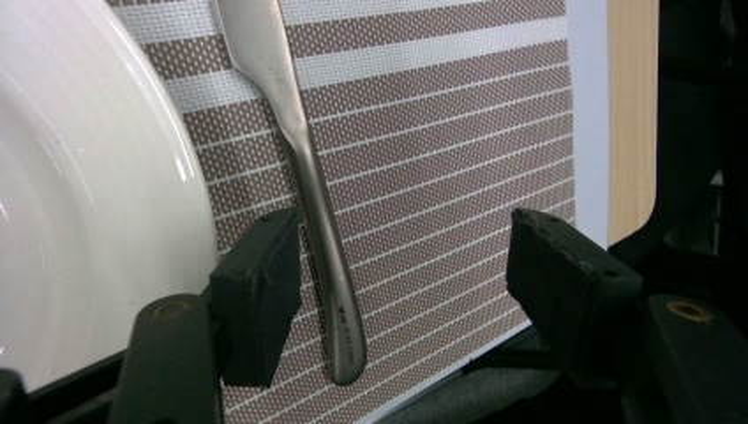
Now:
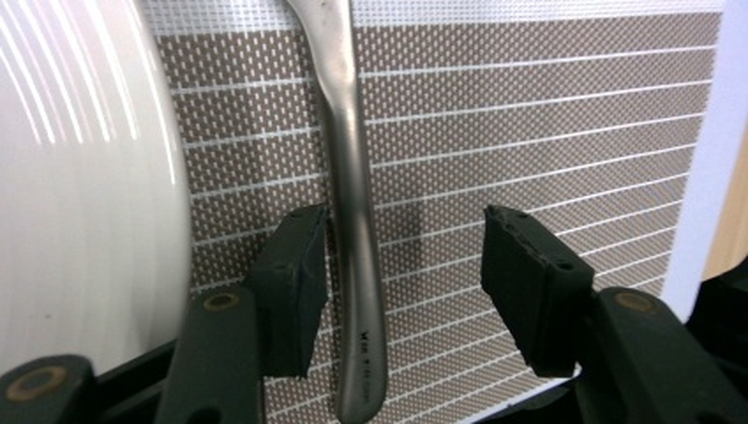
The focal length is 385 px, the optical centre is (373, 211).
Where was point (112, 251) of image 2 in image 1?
[169, 256]
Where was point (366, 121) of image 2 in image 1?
[318, 152]
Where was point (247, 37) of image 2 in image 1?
[228, 108]
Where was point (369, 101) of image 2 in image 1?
[319, 138]
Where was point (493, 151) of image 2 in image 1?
[416, 160]
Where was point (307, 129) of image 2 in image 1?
[278, 164]
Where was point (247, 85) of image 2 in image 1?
[232, 140]
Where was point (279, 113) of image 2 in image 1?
[257, 156]
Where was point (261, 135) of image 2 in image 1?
[246, 172]
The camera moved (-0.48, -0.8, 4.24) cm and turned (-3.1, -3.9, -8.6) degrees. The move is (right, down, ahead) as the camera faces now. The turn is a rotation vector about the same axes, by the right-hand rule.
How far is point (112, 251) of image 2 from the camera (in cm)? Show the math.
Match in image 1: (169, 256)
Lens distortion: small
Without the rotation = (169, 256) rotated by (3.1, 3.9, 8.6) degrees = (199, 206)
Parallax in x = 199 - 112 = 87 px
Pixels from centre = 199 - 373 = -174 px
Depth = (focal length × move right - pixels from centre × move ahead) / parallax = (385 × (-0.48) - (-174) × 4.24) / 87 = (-184.8 - (-737.76)) / 87 = 552.96 / 87 = 6.4 cm
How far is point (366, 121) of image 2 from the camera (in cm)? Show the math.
Match in image 1: (318, 152)
Lens distortion: small
Without the rotation = (318, 152) rotated by (3.1, 3.9, 8.6) degrees = (355, 125)
Parallax in x = 355 - 366 = -11 px
Pixels from centre = 355 - 373 = -18 px
Depth = (focal length × move right - pixels from centre × move ahead) / parallax = (385 × (-0.48) - (-18) × 4.24) / (-11) = (-184.8 - (-76.32)) / (-11) = -108.48 / (-11) = 9.9 cm
